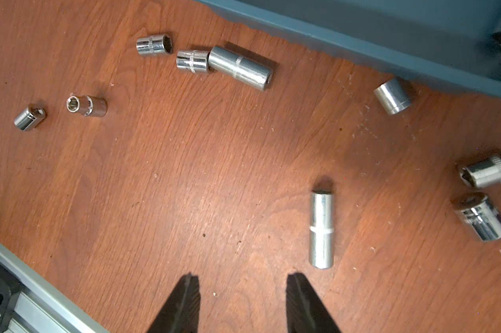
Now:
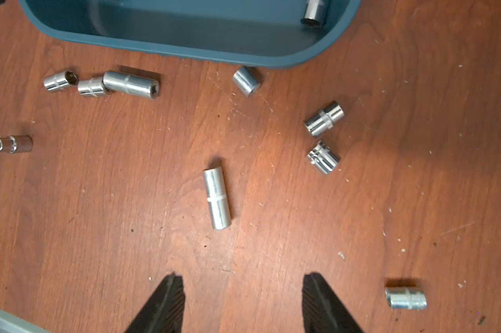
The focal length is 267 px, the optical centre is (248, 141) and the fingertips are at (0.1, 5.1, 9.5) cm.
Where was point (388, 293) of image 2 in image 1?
out of view
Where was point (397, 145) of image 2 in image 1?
out of view
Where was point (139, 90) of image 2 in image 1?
[249, 77]
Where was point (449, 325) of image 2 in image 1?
out of view
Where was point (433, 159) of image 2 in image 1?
out of view
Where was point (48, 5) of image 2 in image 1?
out of view
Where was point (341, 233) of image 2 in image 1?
[475, 312]
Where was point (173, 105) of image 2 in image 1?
[284, 102]
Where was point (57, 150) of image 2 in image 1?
[134, 123]
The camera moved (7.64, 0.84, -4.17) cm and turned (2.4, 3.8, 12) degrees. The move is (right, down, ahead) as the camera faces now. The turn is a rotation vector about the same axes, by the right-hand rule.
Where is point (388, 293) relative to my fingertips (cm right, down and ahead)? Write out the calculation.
In image 1: out of view, so can't triangulate
Depth by eye ≈ 20.5 cm
Right of the camera ≈ 10.8 cm
Down from the camera ≈ 11.0 cm
From the fingertips = (right, down, depth) - fingertips = (10.8, 11.0, 20.5) - (0.1, 5.1, 9.5) = (10.7, 5.9, 11.0) cm
If I closed now, would that point be between the fingertips? no
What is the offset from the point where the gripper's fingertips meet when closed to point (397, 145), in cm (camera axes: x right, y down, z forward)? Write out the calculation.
In image 1: out of view, so can't triangulate
Depth by eye ≈ 20.9 cm
Right of the camera = (x - centre x) · depth / focal length = (397 - 248) · 20.9 / 267 = 11.7 cm
Down from the camera = (y - centre y) · depth / focal length = (145 - 141) · 20.9 / 267 = 0.3 cm
From the fingertips = (right, down, depth) - fingertips = (11.7, 0.3, 20.9) - (0.1, 5.1, 9.5) = (11.6, -4.8, 11.4) cm
If I closed now, would that point be between the fingertips? no
